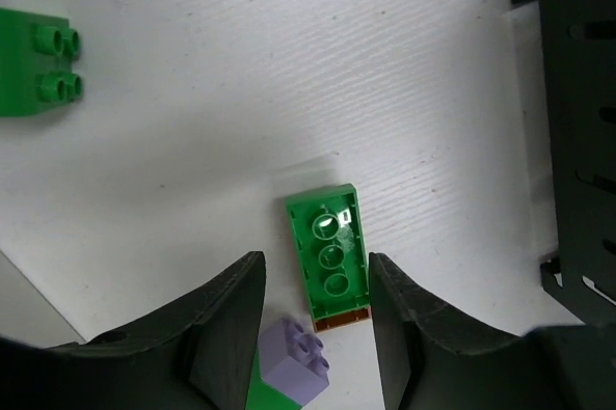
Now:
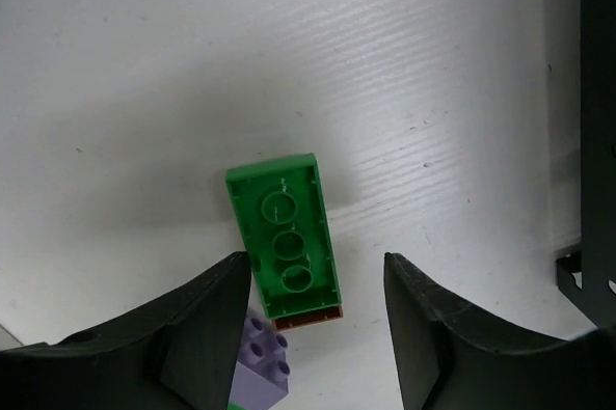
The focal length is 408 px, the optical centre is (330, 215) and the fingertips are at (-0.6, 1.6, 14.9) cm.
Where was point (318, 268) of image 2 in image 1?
[354, 275]
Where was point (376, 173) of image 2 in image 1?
[395, 198]
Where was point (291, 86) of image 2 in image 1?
[330, 132]
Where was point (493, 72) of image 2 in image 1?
[483, 117]
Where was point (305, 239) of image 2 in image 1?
[345, 252]
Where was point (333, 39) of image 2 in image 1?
[363, 96]
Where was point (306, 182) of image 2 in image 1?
[347, 205]
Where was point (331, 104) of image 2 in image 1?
[361, 145]
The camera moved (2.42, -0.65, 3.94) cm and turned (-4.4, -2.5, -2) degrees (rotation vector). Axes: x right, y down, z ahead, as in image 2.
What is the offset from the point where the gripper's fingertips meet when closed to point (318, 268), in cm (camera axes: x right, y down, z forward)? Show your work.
Match in image 1: (354, 275)
Lens distortion: small
With the camera's turn undone = (354, 275) rotated by (4.4, 2.5, 2) degrees = (370, 245)
Parallax in x = 370 - 318 = 52 px
Pixels from centre = 370 - 330 = 40 px
Depth = (focal length * move right - pixels from centre * move ahead) / parallax = (408 * 2.42 - 40 * 3.94) / 52 = (987.36 - 157.6) / 52 = 829.76 / 52 = 16.0 cm
Right of the camera = (x - centre x) * depth / focal length = (318 - 330) * 16.0 / 408 = -0.5 cm
Down from the camera = (y - centre y) * depth / focal length = (268 - 215) * 16.0 / 408 = 2.1 cm
From the fingertips = (right, down, depth) - fingertips = (-0.5, 2.1, 16.0) - (-0.6, 1.6, 14.9) = (0.1, 0.5, 1.1) cm
Between the fingers? maybe
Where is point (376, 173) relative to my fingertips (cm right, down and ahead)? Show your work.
Match in image 1: (395, 198)
Lens distortion: small
With the camera's turn undone = (395, 198) rotated by (4.4, 2.5, 2) degrees = (415, 169)
Parallax in x = 415 - 376 = 39 px
Pixels from centre = 415 - 330 = 85 px
Depth = (focal length * move right - pixels from centre * move ahead) / parallax = (408 * 2.42 - 85 * 3.94) / 39 = (987.36 - 334.9) / 39 = 652.46 / 39 = 16.7 cm
Right of the camera = (x - centre x) * depth / focal length = (376 - 330) * 16.7 / 408 = 1.9 cm
Down from the camera = (y - centre y) * depth / focal length = (173 - 215) * 16.7 / 408 = -1.7 cm
From the fingertips = (right, down, depth) - fingertips = (1.9, -1.7, 16.7) - (-0.6, 1.6, 14.9) = (2.5, -3.3, 1.8) cm
Between the fingers? no
